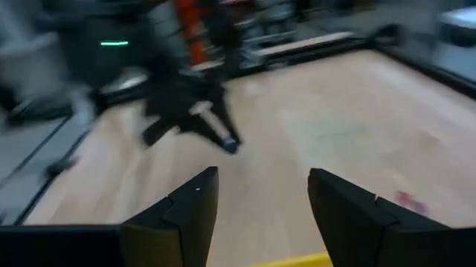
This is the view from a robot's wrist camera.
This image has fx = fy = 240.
lateral gap to the blue cap @ (231,144):
2 centimetres left
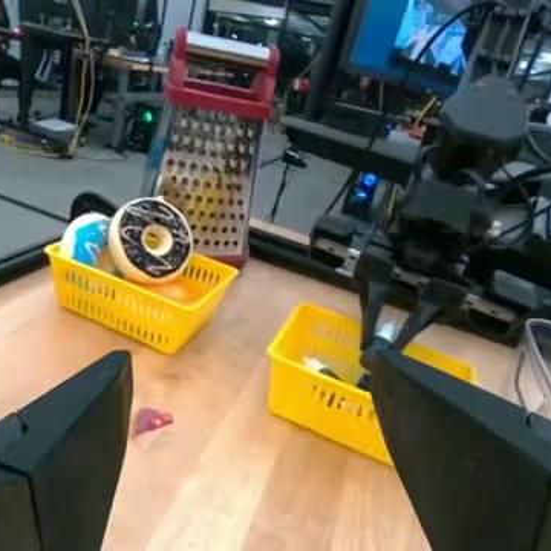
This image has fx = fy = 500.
lateral gap to the doughnut @ (152,242):
6 centimetres left
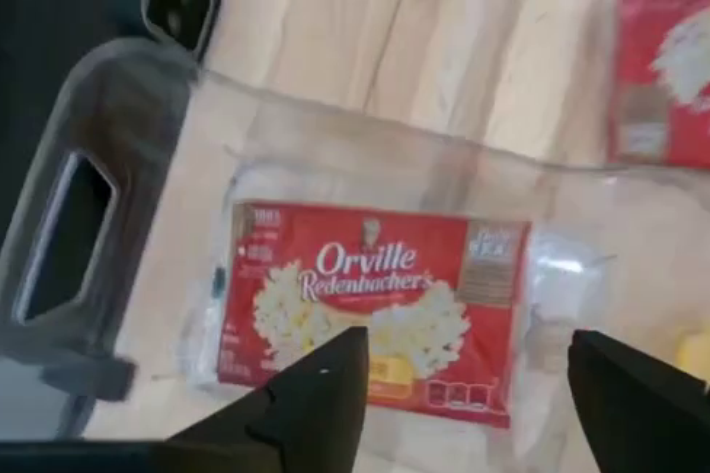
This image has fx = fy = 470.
lateral gap to the red popcorn packet @ (368,312):
4 centimetres left
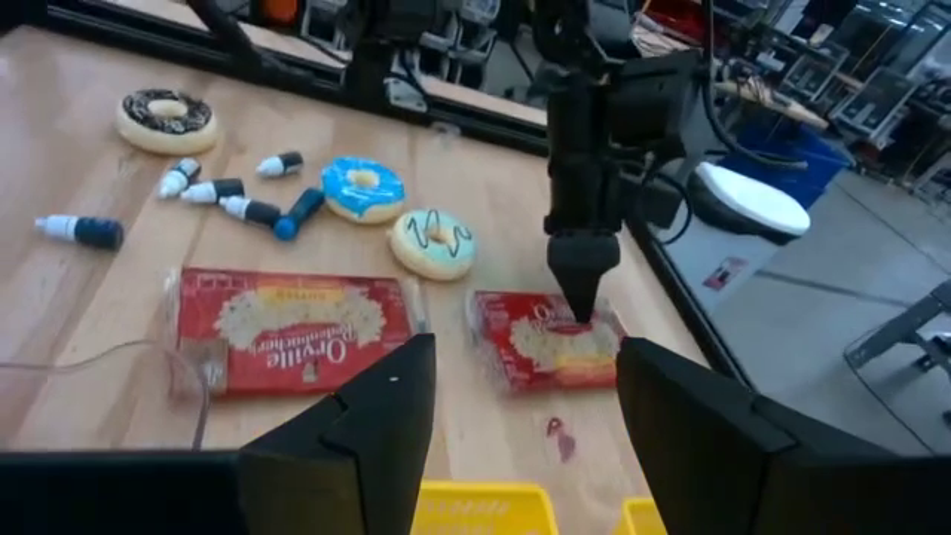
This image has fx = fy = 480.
lateral gap to the packet @ (543,345):
4 centimetres right
